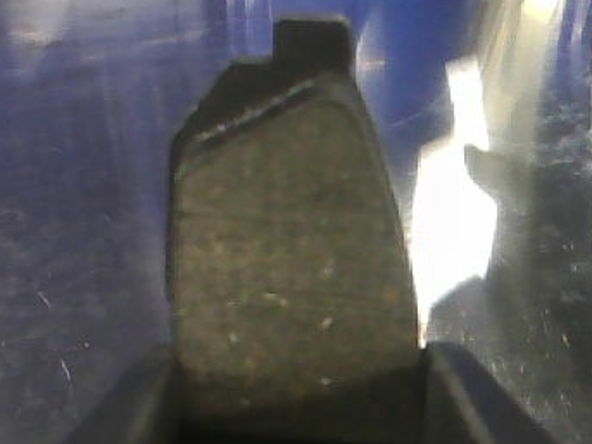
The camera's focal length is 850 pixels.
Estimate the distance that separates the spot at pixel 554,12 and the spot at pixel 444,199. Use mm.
240 millimetres
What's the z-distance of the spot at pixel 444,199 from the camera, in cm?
46.5 centimetres
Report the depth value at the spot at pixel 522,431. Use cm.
9.6 centimetres
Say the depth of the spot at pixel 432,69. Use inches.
21.7 inches
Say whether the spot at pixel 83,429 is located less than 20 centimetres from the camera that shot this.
Yes
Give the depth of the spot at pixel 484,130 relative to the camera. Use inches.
20.2 inches
